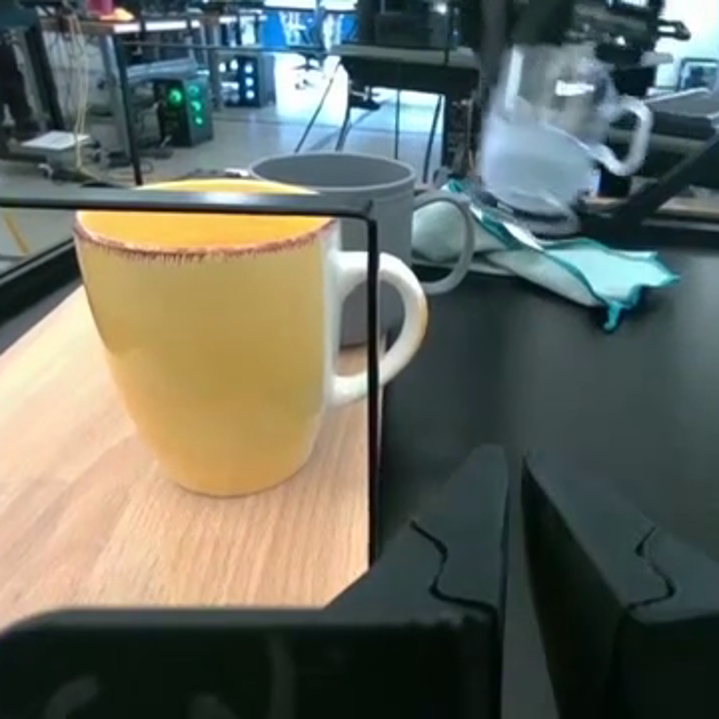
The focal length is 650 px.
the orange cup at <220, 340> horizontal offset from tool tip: 8.4 centimetres to the left
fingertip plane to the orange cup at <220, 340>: 9.7 centimetres
